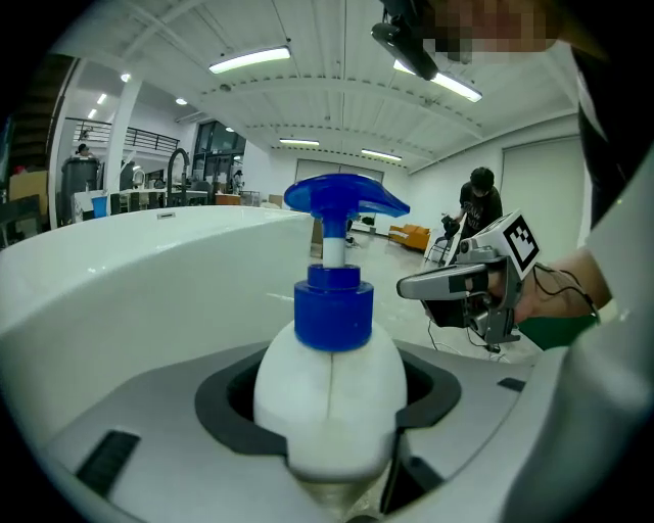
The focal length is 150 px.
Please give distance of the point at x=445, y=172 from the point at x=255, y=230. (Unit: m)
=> 5.084 m
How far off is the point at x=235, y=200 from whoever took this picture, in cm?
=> 375.7 cm
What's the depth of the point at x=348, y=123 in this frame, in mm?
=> 3071 mm
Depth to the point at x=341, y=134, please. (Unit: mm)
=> 3636 mm
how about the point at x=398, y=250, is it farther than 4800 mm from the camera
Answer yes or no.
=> no
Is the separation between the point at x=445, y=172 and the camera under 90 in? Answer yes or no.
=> no
